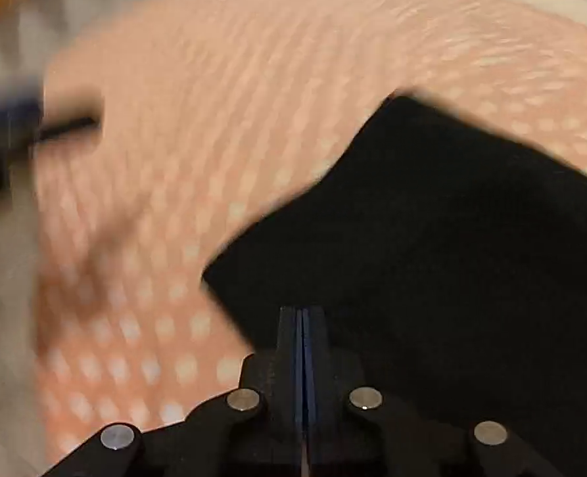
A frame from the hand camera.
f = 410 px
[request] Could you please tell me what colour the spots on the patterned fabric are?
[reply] The spots are white or off-white.
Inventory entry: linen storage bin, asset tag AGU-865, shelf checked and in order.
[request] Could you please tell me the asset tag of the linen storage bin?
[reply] The asset tag of the linen storage bin is AGU-865.
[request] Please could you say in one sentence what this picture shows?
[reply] It shows a gripper over a dark piece of cloth lying on a spotted, peach-pink fabric surface.
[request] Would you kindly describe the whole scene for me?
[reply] A piece of dark cloth lies on a peach-pink surface covered in pale dots. The gripper's dark jaws, with round metallic fasteners, come in from the bottom edge. A blurry dark object sticks in from the left, and the picture is soft overall.
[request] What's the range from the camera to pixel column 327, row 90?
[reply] 24.4 cm or so.
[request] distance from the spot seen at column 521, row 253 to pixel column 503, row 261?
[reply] The distance is about 0.9 cm.
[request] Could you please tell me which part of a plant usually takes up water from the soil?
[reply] The roots
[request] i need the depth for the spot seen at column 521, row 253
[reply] I'd say 14.1 cm.
